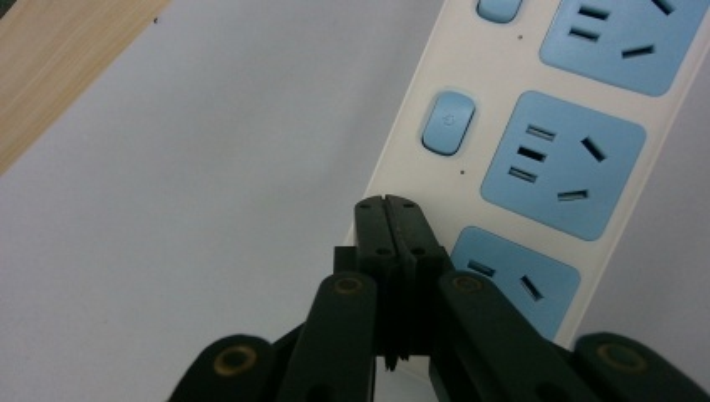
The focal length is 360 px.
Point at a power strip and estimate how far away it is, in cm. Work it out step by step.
Pixel: (551, 84)
Edges: (418, 71), (647, 178)
Size in pixels = √((647 − 418)² + (178 − 71)²) = 253 px
Actual size ≈ 6.9 cm
Depth = focal length × actual size / size in pixels = 360 × 6.9 / 253 = 9.8 cm
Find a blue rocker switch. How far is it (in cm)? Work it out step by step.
Pixel: (454, 108)
Edges: (436, 153), (459, 94)
Size in pixels = √((459 − 436)² + (153 − 94)²) = 63 px
Actual size ≈ 1.8 cm
Depth = focal length × actual size / size in pixels = 360 × 1.8 / 63 = 10.3 cm
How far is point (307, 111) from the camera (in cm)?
15.0
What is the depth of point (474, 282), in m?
0.07
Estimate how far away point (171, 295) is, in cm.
16.0
